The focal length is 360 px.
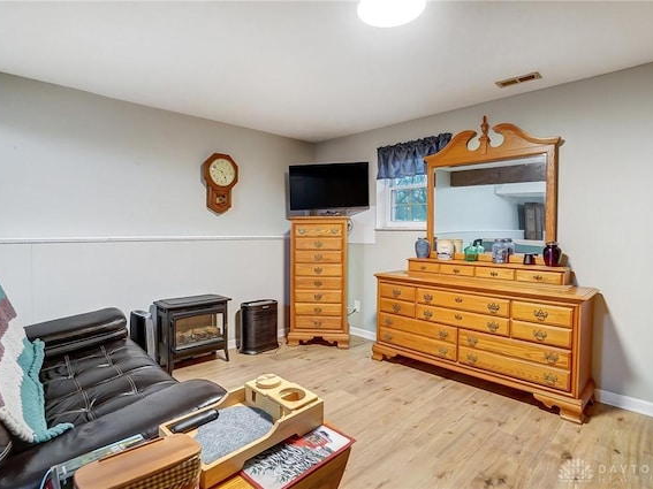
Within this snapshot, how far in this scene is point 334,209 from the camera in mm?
3863

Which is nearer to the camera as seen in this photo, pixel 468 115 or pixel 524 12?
pixel 524 12

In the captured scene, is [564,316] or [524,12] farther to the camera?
[564,316]

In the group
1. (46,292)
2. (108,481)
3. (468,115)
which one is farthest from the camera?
(468,115)

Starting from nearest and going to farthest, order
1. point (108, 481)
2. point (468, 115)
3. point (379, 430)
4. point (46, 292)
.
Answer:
point (108, 481) → point (379, 430) → point (46, 292) → point (468, 115)

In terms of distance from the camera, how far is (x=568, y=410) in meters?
2.26

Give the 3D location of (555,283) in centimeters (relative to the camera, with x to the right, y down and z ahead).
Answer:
(160, 27, 255)

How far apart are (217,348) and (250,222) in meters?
1.33

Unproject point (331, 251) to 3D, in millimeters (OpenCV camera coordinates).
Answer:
(42, 70, 3617)

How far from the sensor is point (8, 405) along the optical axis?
3.43 feet

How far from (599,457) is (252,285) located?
9.79ft

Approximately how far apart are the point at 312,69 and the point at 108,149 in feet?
5.87

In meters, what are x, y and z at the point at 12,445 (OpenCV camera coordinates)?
(-0.86, 0.55, 0.95)

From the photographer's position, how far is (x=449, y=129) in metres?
3.22

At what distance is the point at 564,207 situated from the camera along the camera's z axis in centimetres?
266

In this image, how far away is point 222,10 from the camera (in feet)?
5.68

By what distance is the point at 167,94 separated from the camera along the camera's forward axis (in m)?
2.79

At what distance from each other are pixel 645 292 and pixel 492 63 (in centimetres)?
177

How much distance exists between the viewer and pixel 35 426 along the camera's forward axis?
1089 millimetres

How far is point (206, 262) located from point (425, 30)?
2.62 meters

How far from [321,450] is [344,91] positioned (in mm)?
2449

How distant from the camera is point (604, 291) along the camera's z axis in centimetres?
251

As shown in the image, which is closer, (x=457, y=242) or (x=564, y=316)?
(x=564, y=316)
